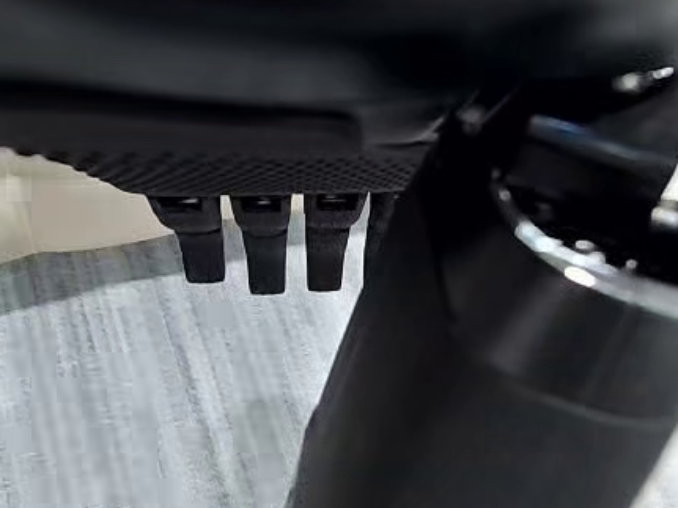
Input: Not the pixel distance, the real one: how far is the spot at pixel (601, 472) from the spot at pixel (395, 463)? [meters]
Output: About 0.026m.
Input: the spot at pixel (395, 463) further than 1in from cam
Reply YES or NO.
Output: YES.
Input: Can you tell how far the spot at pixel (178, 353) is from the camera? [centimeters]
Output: About 62.7cm.
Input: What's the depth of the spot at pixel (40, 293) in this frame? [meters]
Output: About 0.607m.
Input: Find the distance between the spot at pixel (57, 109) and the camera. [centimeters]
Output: About 6.1cm.
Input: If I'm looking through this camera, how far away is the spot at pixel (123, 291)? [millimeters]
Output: About 636mm.
